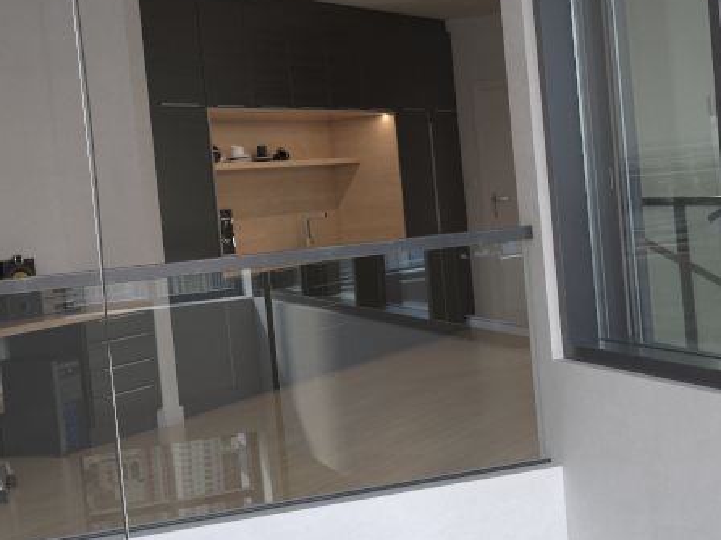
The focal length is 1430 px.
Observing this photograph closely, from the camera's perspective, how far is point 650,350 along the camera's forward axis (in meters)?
4.82

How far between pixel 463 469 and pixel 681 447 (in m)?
1.11

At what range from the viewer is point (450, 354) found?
17.3 feet

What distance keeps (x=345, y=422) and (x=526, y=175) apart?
1139 millimetres

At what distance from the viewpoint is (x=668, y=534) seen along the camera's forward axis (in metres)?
4.54

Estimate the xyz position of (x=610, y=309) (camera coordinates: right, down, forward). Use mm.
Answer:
(906, 144, 5149)

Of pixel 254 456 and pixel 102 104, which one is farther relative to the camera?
pixel 102 104

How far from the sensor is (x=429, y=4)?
1126 centimetres

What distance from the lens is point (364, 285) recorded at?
17.0 feet

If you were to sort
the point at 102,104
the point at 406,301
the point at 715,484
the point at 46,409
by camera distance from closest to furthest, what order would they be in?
the point at 715,484, the point at 46,409, the point at 406,301, the point at 102,104

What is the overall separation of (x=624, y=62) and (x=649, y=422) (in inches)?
48.5

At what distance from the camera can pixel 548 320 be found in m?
5.27

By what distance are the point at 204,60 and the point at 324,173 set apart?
2586mm

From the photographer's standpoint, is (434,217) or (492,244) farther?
(434,217)

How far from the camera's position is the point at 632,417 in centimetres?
469

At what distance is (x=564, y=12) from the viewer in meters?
5.19

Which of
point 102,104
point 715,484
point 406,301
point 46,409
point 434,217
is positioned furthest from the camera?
point 434,217

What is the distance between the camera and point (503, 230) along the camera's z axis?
530 centimetres

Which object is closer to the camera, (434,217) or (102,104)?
(102,104)

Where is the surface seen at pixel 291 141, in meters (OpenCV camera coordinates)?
(-0.53, -1.00, 11.18)

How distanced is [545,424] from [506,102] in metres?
7.18

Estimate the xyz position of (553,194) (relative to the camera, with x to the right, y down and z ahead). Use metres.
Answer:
(0.71, -0.28, 5.22)

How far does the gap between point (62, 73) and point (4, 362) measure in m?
4.21
